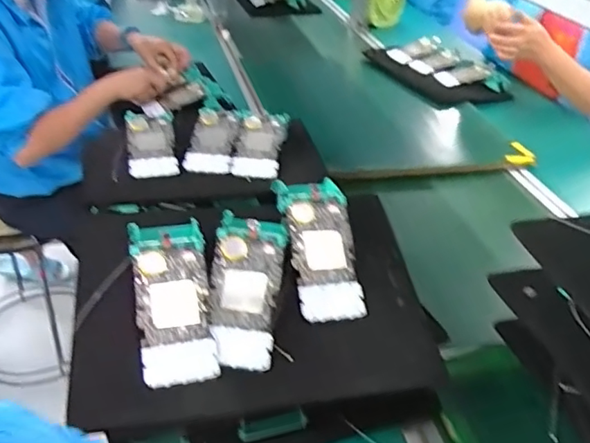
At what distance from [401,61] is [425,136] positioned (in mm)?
216

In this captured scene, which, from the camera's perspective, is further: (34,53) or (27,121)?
(34,53)

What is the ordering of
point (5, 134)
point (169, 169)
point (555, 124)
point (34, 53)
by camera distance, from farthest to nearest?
point (555, 124) > point (34, 53) > point (5, 134) > point (169, 169)

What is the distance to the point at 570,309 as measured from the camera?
633mm

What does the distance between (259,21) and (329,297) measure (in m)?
1.534

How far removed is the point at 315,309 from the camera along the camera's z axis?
22.53 inches

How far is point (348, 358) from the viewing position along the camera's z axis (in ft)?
1.797

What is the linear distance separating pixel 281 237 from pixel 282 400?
0.165 metres

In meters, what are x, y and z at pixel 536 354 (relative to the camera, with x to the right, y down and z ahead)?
(0.293, 0.161, 0.673)

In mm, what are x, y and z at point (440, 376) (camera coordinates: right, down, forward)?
(140, 149, 535)

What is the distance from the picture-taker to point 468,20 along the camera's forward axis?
1.537 m

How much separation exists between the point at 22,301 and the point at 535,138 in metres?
1.501

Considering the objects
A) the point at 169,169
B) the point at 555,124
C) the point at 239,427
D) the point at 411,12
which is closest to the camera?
the point at 239,427

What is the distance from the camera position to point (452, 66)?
1.429m

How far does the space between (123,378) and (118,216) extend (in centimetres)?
71.4

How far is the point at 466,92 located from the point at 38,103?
95.8 centimetres

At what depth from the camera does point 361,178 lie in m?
1.017

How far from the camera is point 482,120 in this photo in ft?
4.366

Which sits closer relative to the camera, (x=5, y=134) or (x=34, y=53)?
(x=5, y=134)

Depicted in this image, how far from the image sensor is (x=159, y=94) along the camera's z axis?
1194 millimetres

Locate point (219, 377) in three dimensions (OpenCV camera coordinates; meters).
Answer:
(-0.070, 0.146, 0.519)

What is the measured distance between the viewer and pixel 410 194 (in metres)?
0.987
